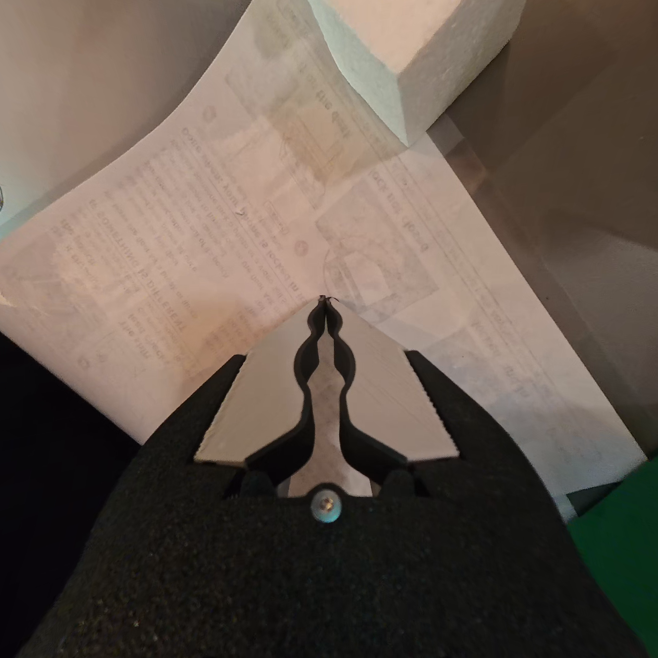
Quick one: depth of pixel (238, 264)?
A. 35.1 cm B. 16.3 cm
B

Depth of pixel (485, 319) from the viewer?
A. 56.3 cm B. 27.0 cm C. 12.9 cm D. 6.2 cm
C

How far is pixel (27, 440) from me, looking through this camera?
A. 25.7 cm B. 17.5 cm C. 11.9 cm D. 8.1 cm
B

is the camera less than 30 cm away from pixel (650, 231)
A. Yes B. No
A

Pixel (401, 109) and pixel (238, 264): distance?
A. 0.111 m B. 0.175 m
A

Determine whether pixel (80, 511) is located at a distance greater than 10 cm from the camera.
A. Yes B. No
A

